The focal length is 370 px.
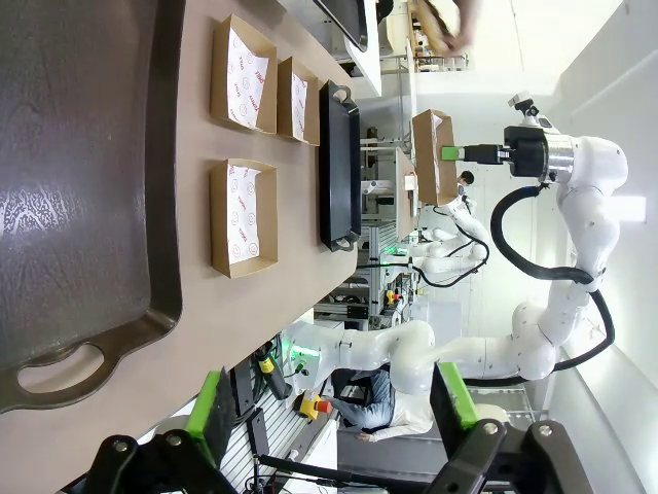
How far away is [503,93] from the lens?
3.594 m

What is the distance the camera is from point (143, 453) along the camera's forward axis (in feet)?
0.276

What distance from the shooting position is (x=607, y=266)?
2.474 metres

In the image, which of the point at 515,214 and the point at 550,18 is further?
the point at 515,214

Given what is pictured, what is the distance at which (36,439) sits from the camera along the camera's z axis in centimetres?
19.6

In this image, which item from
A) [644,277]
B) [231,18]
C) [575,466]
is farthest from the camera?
[644,277]

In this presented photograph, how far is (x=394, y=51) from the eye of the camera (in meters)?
3.429

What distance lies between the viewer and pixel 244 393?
0.768 meters

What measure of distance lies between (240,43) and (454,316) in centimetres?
270.7

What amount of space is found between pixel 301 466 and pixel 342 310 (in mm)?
1988

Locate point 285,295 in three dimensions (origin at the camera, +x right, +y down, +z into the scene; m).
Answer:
(-0.077, 0.077, 0.649)

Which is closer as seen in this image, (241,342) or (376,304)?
(241,342)

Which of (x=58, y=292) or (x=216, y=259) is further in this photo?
(x=216, y=259)

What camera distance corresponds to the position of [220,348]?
45.9 cm

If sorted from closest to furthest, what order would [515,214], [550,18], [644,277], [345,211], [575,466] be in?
1. [575,466]
2. [345,211]
3. [644,277]
4. [550,18]
5. [515,214]

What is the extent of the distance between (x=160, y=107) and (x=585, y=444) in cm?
356.1

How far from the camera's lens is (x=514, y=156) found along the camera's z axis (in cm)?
53.9

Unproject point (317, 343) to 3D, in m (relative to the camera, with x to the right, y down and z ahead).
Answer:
(-0.033, 0.253, 1.016)

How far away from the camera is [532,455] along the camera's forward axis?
0.084 metres

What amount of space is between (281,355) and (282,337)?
1.96 inches

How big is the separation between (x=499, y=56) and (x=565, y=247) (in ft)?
7.407

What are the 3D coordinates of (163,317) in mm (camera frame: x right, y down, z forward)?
(-161, 64, 336)

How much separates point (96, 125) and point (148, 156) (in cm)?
6.9
